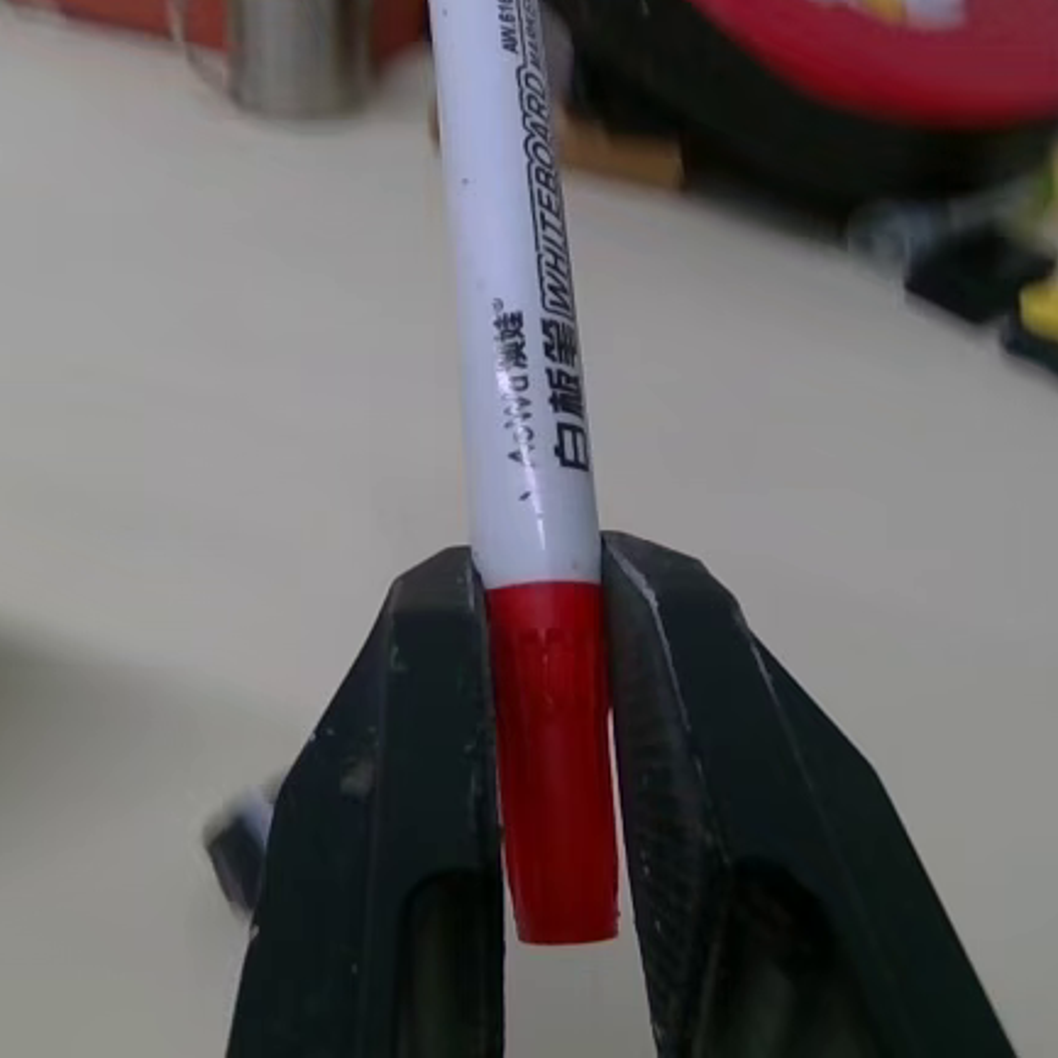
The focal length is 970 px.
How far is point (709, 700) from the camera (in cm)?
6.9
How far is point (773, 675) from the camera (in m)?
0.07
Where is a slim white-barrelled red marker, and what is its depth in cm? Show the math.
Location: (524, 409)
Opposite edges: (465, 418), (584, 407)
Apparent size = sqrt((584 - 465)^2 + (418 - 407)^2) = 120 px
Actual size ≈ 1.3 cm
Depth = focal length * actual size / apparent size = 970 * 1.3 / 120 = 10.5 cm
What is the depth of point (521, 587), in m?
0.09
